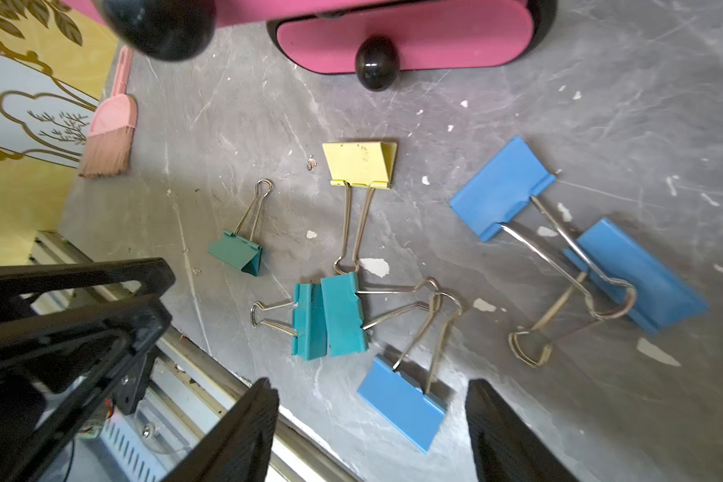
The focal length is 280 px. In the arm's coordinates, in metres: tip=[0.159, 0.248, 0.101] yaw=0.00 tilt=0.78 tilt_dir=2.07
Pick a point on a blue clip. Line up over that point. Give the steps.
Blue clip: pixel (514, 178)
Where the gripper would land: (432, 347)
Offset right in the image ≈ 0.055 m
Offset up in the image ≈ 0.093 m
Image right, in the arm's axes = (cos(yaw), sin(yaw)) = (cos(0.00), sin(0.00)) = (1.000, 0.000)
Image up, in the arm's axes = (-sin(yaw), cos(yaw)) = (0.000, 1.000)
Move = offset right · image right + offset up · image up = 0.055 · (1.000, 0.000) + 0.093 · (0.000, 1.000) = (0.055, 0.093) m
Goal = tip + move = (0.159, 0.248) + (0.055, 0.093) = (0.214, 0.341) m
Length of the move = √(0.055² + 0.093²) = 0.108 m
Lined up before the move (within 0.02 m)? 0.108 ≥ 0.02, so no
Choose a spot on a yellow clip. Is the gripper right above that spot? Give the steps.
Yellow clip: pixel (359, 161)
Where the gripper would land: (432, 347)
Offset right in the image ≈ -0.044 m
Offset up in the image ≈ 0.120 m
Image right, in the arm's axes = (cos(yaw), sin(yaw)) = (cos(0.00), sin(0.00)) = (1.000, 0.000)
Image up, in the arm's axes = (-sin(yaw), cos(yaw)) = (0.000, 1.000)
Move = offset right · image right + offset up · image up = -0.044 · (1.000, 0.000) + 0.120 · (0.000, 1.000) = (-0.044, 0.120) m
Goal = tip + move = (0.159, 0.248) + (-0.044, 0.120) = (0.115, 0.368) m
Length of the move = √((-0.044)² + 0.120²) = 0.128 m
Lined up (within 0.02 m)? 0.128 ≥ 0.02, so no
